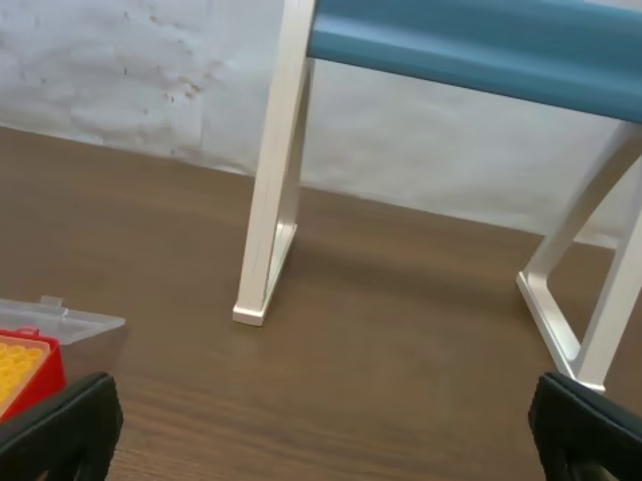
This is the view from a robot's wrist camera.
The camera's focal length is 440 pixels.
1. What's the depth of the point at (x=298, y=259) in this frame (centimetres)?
Estimated at 46.2 centimetres.
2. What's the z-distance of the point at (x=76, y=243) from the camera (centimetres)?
42.2 centimetres, roughly.
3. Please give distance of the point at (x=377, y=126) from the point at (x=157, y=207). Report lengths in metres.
Looks like 0.299 metres.
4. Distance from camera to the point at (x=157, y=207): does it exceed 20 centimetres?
yes
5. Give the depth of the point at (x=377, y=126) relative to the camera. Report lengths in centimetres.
Its depth is about 58.4 centimetres.
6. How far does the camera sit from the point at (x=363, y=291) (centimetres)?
The camera is 43.1 centimetres from the point at (x=363, y=291).
